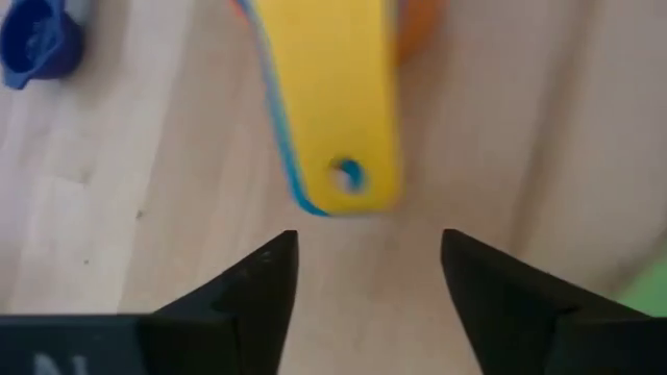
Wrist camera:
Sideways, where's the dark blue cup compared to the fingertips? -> About 19.7 centimetres to the left.
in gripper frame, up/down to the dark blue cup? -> Nudge it 7.7 centimetres up.
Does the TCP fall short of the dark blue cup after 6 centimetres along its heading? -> yes
